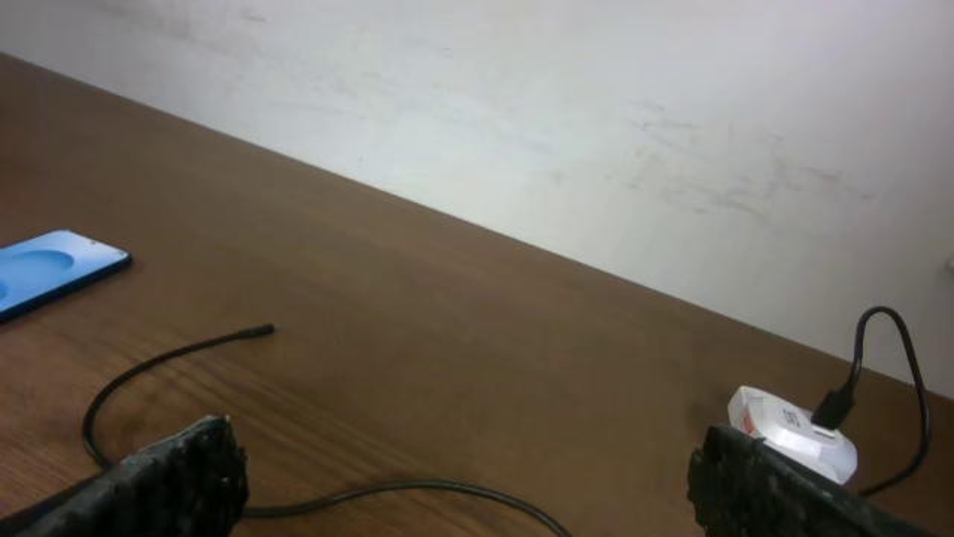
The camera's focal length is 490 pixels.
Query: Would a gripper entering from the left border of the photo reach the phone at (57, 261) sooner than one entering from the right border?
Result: yes
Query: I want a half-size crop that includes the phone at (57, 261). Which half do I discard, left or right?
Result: right
